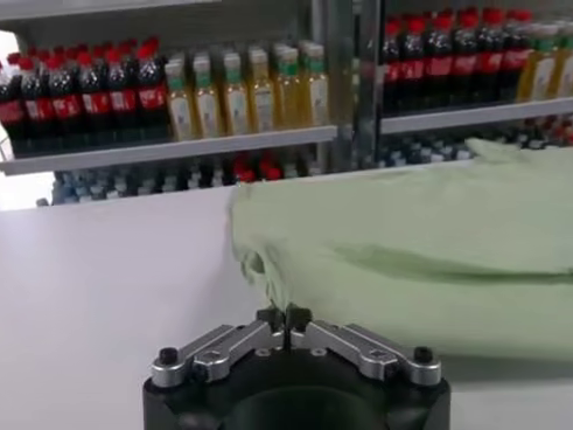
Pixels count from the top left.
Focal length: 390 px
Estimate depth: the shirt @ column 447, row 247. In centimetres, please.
36.2cm.
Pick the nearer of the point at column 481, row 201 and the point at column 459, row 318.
The point at column 459, row 318.
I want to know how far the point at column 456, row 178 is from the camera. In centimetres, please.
49.4cm.
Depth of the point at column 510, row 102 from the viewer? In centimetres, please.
112.6cm.
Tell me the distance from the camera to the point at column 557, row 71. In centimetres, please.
110.8cm.
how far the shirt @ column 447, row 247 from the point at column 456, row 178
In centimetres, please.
16.5cm.
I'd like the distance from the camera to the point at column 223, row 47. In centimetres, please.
113.6cm.
